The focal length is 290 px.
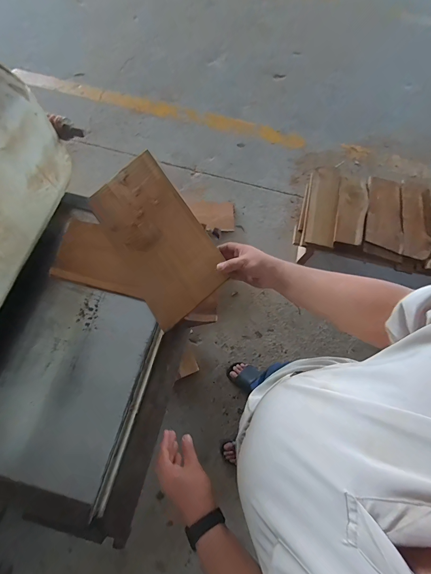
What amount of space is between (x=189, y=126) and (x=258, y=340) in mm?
1443

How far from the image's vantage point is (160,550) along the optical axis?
118.4 centimetres

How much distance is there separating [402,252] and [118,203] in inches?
52.76

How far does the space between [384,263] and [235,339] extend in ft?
2.664

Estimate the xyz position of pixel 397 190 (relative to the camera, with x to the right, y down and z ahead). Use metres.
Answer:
(0.913, -0.486, 1.476)

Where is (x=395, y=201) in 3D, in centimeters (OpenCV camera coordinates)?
(88.4, -42.3, 145.1)

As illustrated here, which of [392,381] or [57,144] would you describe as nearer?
[392,381]

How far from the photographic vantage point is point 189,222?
660 mm

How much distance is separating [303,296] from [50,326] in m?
0.560

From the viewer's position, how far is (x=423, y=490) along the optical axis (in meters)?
0.201

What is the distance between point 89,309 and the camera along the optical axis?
0.693m

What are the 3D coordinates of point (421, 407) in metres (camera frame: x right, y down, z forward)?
(0.158, 0.093, 0.226)

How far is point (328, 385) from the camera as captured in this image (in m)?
0.356

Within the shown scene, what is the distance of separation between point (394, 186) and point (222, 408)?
1393 mm

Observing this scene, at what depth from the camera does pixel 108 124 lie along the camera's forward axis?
198.3cm

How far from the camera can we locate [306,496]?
0.932 feet

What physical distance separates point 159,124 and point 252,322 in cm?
142.1

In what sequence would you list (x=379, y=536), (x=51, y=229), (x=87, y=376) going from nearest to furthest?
(x=379, y=536) → (x=87, y=376) → (x=51, y=229)

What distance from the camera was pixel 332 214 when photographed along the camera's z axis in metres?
1.436

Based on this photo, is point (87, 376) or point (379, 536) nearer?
point (379, 536)

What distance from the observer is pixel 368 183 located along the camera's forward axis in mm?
1511

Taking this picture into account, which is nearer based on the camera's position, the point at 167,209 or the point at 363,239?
the point at 167,209

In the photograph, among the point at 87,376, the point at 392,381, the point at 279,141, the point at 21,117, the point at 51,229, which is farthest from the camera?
the point at 279,141
